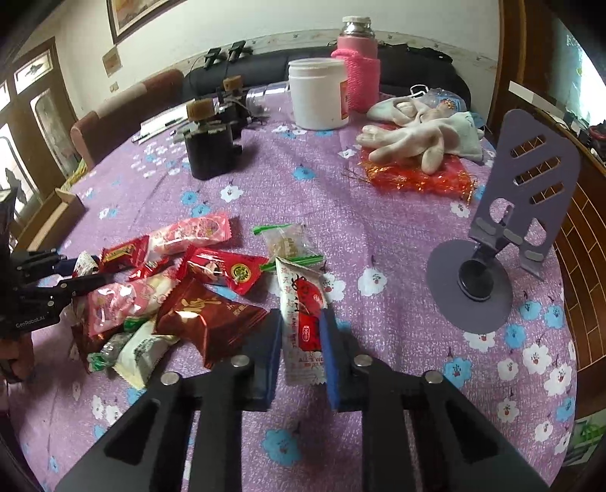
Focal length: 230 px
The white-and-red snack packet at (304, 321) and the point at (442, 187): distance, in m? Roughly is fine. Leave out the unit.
0.17
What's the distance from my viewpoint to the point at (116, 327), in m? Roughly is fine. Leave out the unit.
0.12
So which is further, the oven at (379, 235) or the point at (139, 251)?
not in the image
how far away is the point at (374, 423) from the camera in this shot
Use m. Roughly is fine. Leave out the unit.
0.05
